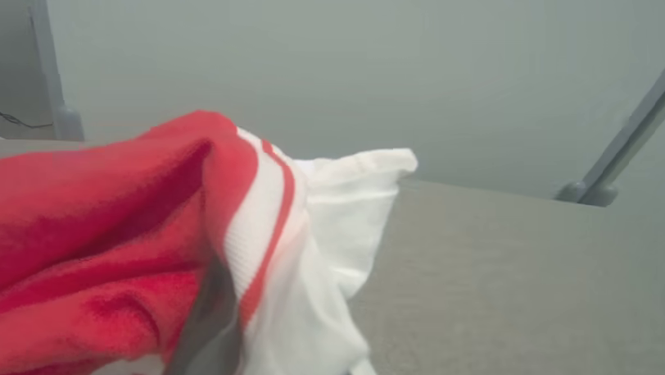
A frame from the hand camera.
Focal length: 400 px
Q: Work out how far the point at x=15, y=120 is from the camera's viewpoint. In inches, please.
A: The distance between the lens and the point at x=15, y=120 is 40.4 inches.
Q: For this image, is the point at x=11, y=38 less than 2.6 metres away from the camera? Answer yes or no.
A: yes
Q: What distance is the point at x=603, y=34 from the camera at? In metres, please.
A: The camera sees the point at x=603, y=34 at a depth of 0.682 metres.
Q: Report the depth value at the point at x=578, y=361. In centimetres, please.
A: From the lens, the point at x=578, y=361 is about 28.3 centimetres away.
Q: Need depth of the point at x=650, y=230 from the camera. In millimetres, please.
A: The point at x=650, y=230 is at a depth of 469 millimetres.
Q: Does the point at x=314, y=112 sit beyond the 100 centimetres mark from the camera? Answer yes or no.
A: no
